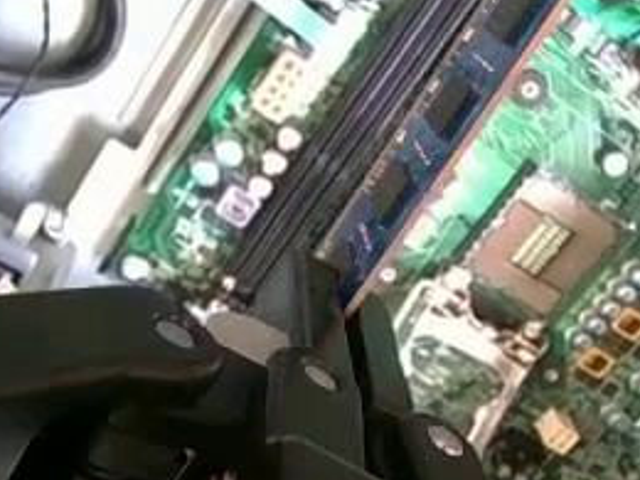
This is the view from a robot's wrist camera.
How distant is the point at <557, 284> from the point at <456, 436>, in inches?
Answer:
8.7 inches
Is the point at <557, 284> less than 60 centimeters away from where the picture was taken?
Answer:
Yep
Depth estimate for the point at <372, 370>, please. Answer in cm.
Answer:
13.6 centimeters
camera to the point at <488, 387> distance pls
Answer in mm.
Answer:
355 millimeters
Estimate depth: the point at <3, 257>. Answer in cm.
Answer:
31.2 centimeters
